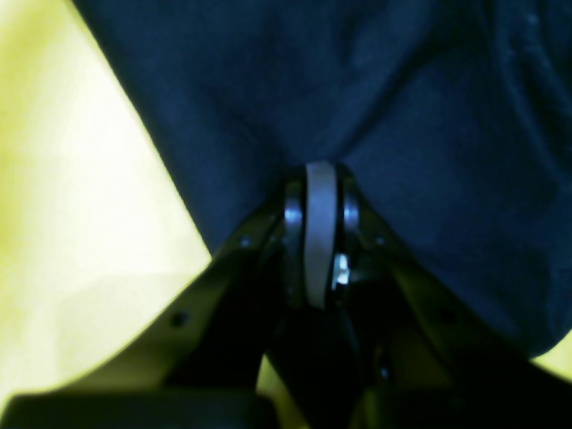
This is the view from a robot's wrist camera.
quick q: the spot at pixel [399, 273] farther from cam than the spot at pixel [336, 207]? no
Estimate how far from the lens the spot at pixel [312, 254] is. 98 millimetres
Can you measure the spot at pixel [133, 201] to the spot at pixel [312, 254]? 59 millimetres
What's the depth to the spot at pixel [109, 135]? 109 millimetres
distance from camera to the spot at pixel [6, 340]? 99 millimetres
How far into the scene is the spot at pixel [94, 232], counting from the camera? 107 millimetres
